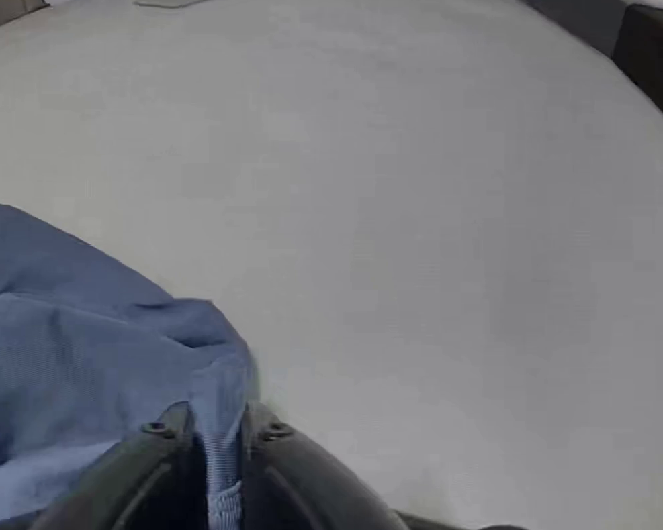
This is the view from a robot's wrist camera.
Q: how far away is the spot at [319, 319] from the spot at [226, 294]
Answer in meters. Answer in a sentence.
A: The Euclidean distance from the spot at [226, 294] to the spot at [319, 319] measures 0.045 m.
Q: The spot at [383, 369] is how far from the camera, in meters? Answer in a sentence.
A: The spot at [383, 369] appears at a camera distance of 0.157 m.
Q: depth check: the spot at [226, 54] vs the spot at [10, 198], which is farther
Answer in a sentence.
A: Between the spot at [226, 54] and the spot at [10, 198], the more distant from the lens is the spot at [226, 54].
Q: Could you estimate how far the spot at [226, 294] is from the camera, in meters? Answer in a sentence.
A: In this image, the depth of the spot at [226, 294] is roughly 0.173 m.
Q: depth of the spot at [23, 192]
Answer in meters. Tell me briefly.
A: The spot at [23, 192] is at a depth of 0.212 m.
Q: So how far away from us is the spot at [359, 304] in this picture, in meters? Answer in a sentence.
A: The range from the camera to the spot at [359, 304] is 0.174 m.
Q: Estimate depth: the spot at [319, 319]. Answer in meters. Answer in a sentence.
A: The photo places the spot at [319, 319] at a depth of 0.169 m.
